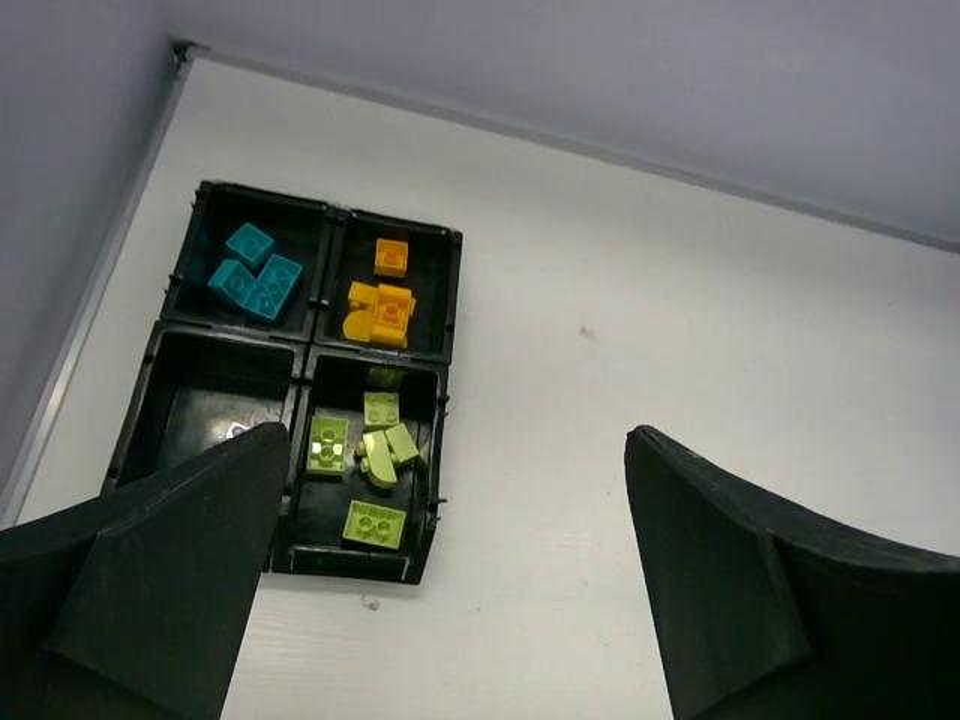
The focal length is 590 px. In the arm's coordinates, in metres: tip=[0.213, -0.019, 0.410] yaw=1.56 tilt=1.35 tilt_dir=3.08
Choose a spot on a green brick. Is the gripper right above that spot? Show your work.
Green brick: pixel (371, 524)
Going straight down, the gripper lands at: (348, 588)
Error right in the picture ≈ 0.011 m
Error up in the picture ≈ 0.049 m
Picture right, in the arm's axes = (cos(yaw), sin(yaw)) = (cos(1.56), sin(1.56)) = (0.011, 1.000)
Picture up, in the arm's axes = (-sin(yaw), cos(yaw)) = (-1.000, 0.011)
Move = error right · picture right + error up · picture up = 0.011 · (0.011, 1.000) + 0.049 · (-1.000, 0.011) = (-0.049, 0.012) m
New position = tip + move = (0.213, -0.019) + (-0.049, 0.012) = (0.164, -0.007) m
Distance to move = √((-0.049)² + 0.012²) = 0.050 m
Lined up (within 0.02 m)? 0.050 ≥ 0.02, so no
